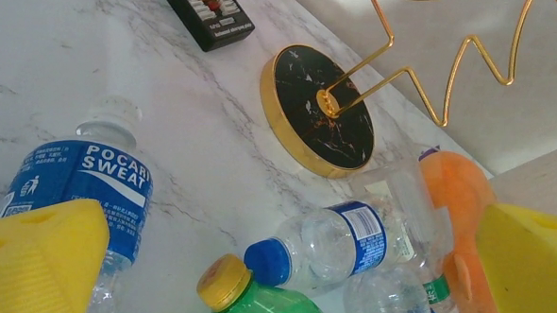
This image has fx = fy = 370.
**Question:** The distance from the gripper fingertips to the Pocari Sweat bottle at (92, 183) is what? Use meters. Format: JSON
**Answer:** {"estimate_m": 0.112}

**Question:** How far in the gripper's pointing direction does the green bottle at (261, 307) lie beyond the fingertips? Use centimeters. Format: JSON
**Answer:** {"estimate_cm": 5.8}

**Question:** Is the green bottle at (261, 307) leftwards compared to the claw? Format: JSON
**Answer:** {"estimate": true}

